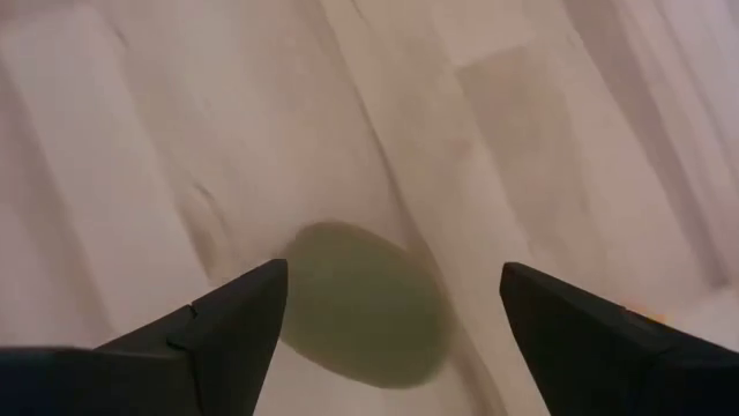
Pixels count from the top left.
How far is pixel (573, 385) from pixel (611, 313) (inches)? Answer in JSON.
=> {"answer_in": 0.7}
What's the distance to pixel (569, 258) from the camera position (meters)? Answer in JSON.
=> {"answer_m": 0.176}
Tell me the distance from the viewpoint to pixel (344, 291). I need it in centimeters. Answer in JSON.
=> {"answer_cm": 16.5}
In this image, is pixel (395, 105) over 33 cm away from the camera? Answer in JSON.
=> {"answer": false}
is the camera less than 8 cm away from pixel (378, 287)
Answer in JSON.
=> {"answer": false}
